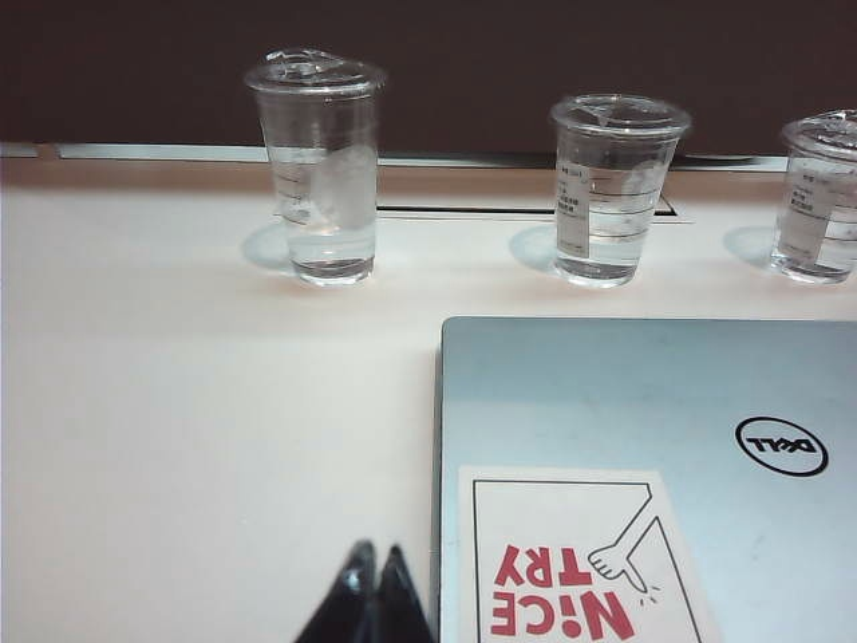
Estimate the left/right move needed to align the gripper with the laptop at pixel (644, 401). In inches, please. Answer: 4.5 to the right
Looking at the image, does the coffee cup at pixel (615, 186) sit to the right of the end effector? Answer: yes
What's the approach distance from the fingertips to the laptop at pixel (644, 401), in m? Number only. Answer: 0.196
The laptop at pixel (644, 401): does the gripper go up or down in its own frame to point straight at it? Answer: down
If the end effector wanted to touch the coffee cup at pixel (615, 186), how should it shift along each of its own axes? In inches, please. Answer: 4.9 to the right, 1.6 down, 13.6 forward
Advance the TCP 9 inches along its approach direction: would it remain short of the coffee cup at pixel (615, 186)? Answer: yes
